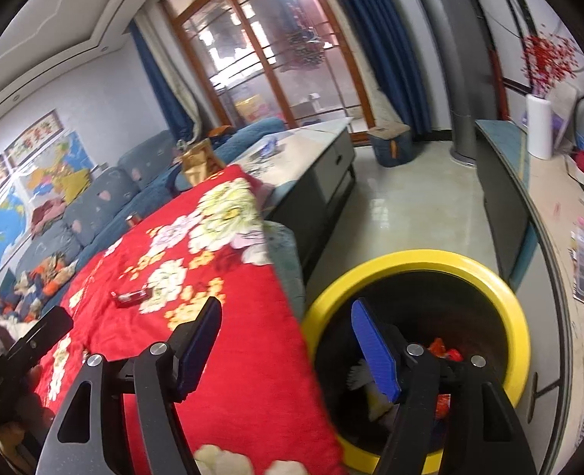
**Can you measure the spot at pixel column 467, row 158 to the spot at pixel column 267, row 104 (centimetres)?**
199.3 centimetres

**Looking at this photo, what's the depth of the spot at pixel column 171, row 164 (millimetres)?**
2590 millimetres

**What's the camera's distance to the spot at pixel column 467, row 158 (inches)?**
46.9 inches

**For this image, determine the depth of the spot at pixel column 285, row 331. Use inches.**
8.3 inches

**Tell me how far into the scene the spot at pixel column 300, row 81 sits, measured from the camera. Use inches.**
77.2 inches

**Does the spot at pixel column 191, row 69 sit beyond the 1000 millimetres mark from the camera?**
Yes

